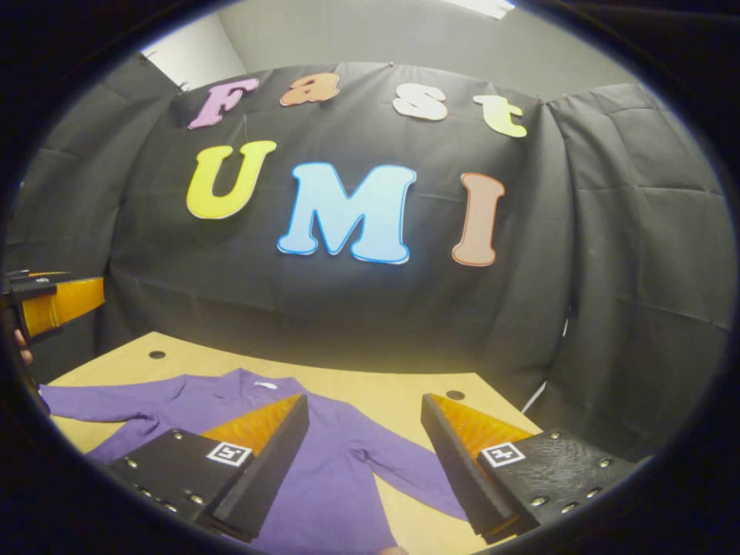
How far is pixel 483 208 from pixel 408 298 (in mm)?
374

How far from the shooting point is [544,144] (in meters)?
0.64

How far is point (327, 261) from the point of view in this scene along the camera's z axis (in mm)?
634

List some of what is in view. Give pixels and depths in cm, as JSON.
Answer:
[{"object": "wooden bench", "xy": [385, 393], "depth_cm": 51.8}, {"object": "purple garment", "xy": [331, 462], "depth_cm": 26.2}]

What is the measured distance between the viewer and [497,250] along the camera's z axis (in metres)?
0.66

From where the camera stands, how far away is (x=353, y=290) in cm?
63.8

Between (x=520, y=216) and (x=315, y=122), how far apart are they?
74.3 centimetres

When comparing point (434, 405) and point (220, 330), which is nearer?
point (434, 405)

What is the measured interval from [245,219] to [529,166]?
3.144 ft

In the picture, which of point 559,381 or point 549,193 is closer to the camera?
point 559,381

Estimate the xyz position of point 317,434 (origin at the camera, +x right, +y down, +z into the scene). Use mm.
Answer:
(-86, 290, 321)

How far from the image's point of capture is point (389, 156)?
0.64 metres

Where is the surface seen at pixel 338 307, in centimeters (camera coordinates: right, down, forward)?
(-8.4, 8.8, 64.0)

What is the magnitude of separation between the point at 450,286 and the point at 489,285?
0.13 metres

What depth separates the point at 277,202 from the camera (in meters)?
0.64

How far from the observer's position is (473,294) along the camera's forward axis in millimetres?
662

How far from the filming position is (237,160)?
63.5 centimetres

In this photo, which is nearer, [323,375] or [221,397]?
[221,397]
